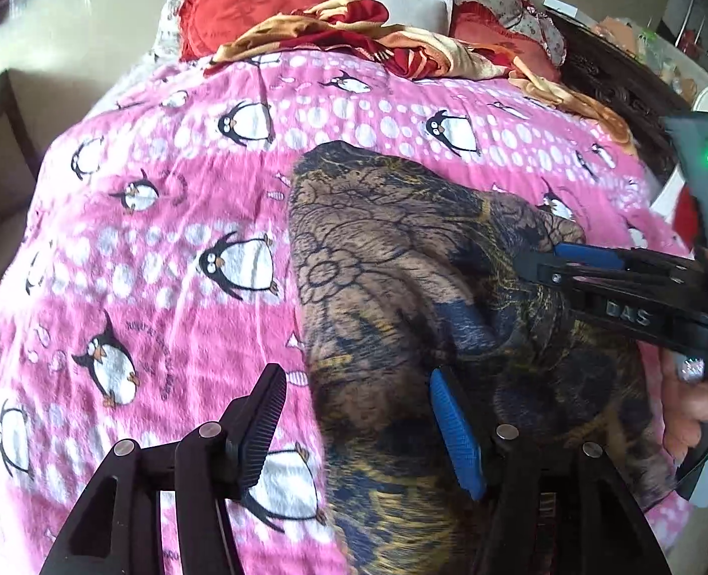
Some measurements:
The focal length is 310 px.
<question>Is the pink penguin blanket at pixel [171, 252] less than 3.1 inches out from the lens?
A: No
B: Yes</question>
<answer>A</answer>
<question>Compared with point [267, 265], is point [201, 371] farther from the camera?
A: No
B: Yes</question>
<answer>A</answer>
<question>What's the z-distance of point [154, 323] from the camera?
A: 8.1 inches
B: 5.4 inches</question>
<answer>B</answer>
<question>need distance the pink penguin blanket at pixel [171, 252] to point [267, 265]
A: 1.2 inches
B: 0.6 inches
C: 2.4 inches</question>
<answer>C</answer>
